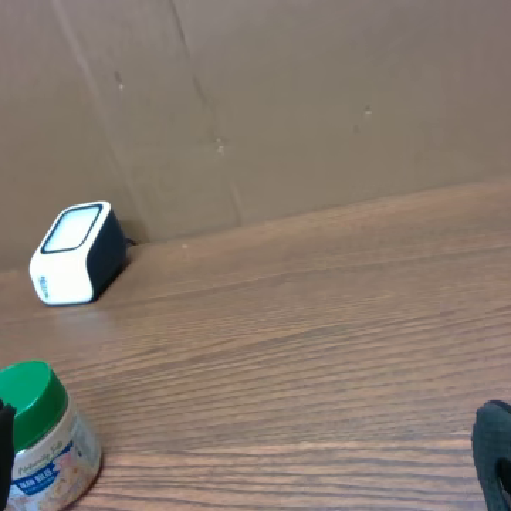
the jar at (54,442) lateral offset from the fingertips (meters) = left 0.127
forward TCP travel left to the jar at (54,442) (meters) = 0.141
